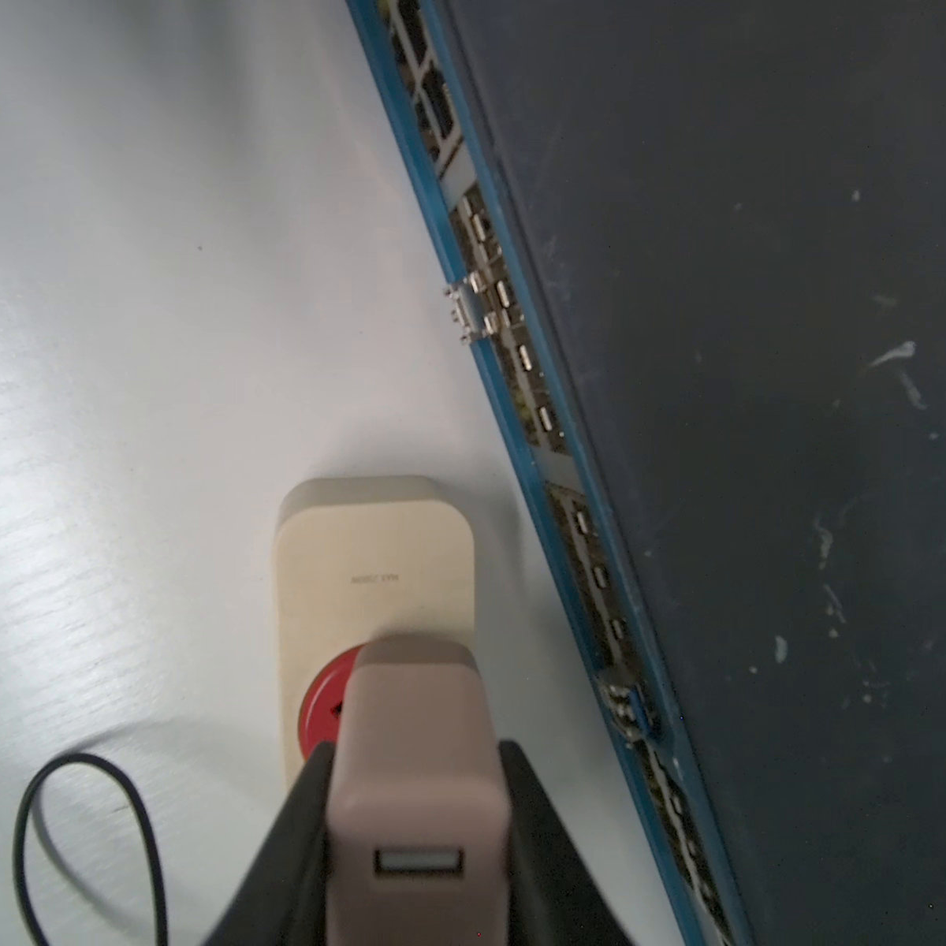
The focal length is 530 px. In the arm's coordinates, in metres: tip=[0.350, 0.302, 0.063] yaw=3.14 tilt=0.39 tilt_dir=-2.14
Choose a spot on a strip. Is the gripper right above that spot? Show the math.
Strip: at (370, 555)
Going straight down, the gripper lands at: (417, 768)
Offset right in the picture ≈ -0.005 m
Offset up in the picture ≈ 0.030 m
Picture right, in the arm's axes = (cos(yaw), sin(yaw)) = (cos(3.14), sin(3.14)) = (-1.000, 0.002)
Picture up, in the arm's axes = (-sin(yaw), cos(yaw)) = (-0.002, -1.000)
Move = offset right × picture right + offset up × picture up = -0.005 × (-1.000, 0.002) + 0.030 × (-0.002, -1.000) = (0.005, -0.030) m
New position = tip + move = (0.350, 0.302) + (0.005, -0.030) = (0.355, 0.272) m
Length of the move = √(0.005² + (-0.030)²) = 0.030 m
Lined up (within 0.02 m)? 0.030 ≥ 0.02, so no
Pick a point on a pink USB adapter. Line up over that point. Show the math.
Pink USB adapter: at (421, 735)
Going straight down, the gripper lands at: (417, 768)
Offset right in the picture ≈ -0.003 m
Offset up in the picture ≈ 0.015 m
Picture right, in the arm's axes = (cos(yaw), sin(yaw)) = (cos(3.14), sin(3.14)) = (-1.000, 0.002)
Picture up, in the arm's axes = (-sin(yaw), cos(yaw)) = (-0.002, -1.000)
Move = offset right × picture right + offset up × picture up = -0.003 × (-1.000, 0.002) + 0.015 × (-0.002, -1.000) = (0.003, -0.015) m
New position = tip + move = (0.350, 0.302) + (0.003, -0.015) = (0.353, 0.287) m
Length of the move = √(0.003² + (-0.015)²) = 0.015 m
Already lined up (within 0.02 m)? 0.015 < 0.02, so yes
